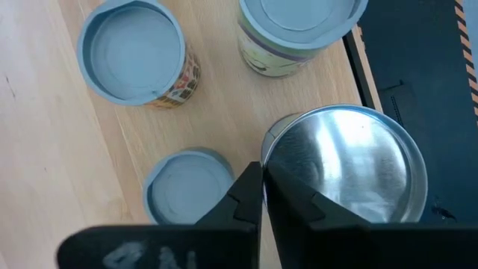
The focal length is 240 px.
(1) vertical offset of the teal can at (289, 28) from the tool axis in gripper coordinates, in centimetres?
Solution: up 6.2
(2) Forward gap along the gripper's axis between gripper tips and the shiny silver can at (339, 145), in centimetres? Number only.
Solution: 0.5
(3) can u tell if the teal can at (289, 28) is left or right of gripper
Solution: right
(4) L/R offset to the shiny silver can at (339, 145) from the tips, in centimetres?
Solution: right 3.5
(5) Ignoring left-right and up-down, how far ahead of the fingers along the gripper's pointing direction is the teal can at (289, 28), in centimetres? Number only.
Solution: 3.6
